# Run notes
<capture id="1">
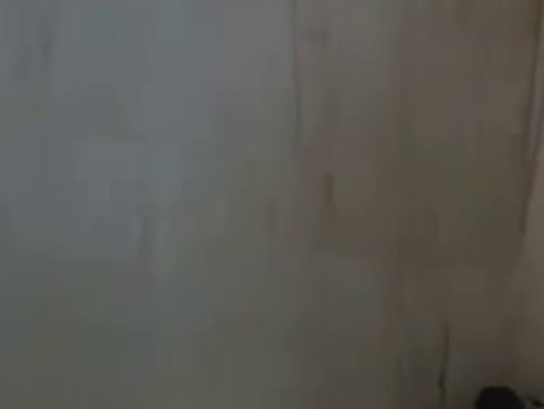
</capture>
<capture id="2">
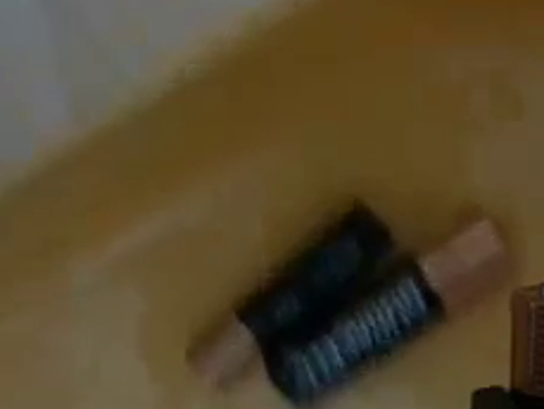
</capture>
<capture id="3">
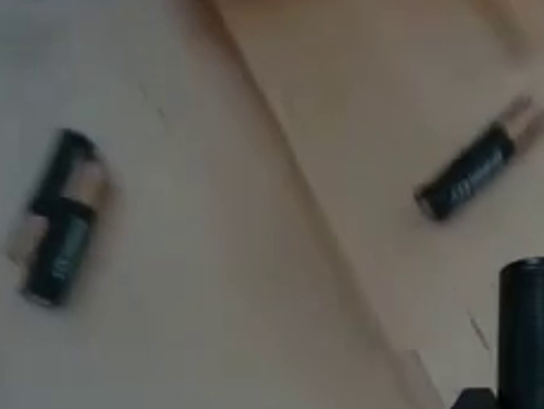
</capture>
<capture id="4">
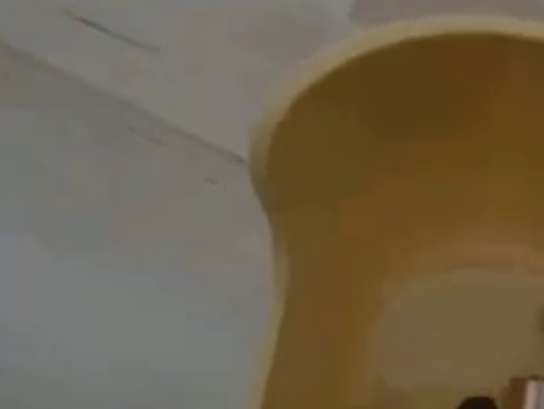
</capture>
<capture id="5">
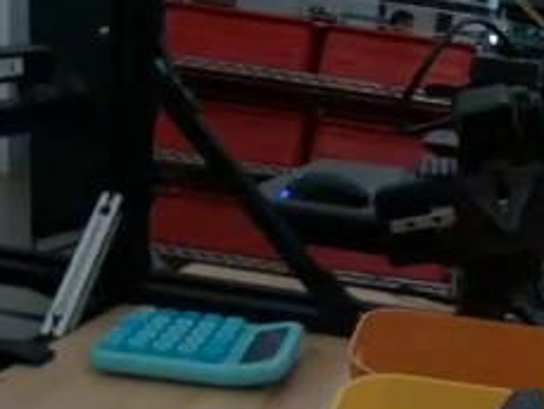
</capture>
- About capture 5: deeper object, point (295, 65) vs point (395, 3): point (395, 3)
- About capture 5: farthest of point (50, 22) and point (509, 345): point (50, 22)
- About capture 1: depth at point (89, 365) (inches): 4.4
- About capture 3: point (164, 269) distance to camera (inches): 9.0
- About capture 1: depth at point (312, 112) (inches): 4.2
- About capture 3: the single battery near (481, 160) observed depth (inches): 8.0
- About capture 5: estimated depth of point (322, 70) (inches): 107.0
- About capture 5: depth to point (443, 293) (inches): 36.0
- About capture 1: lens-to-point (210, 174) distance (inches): 4.2
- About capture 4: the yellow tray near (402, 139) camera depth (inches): 5.6
